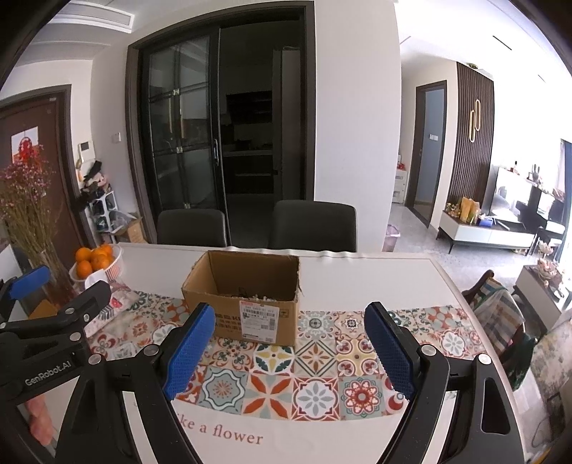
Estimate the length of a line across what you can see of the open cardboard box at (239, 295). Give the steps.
Actual size ≈ 20.4 cm
Edges: (237, 339), (243, 252)
Size in the image = √((243 - 237)² + (339 - 252)²) = 87 px
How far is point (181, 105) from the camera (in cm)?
135.1
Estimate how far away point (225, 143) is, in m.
3.250
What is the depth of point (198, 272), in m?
0.480
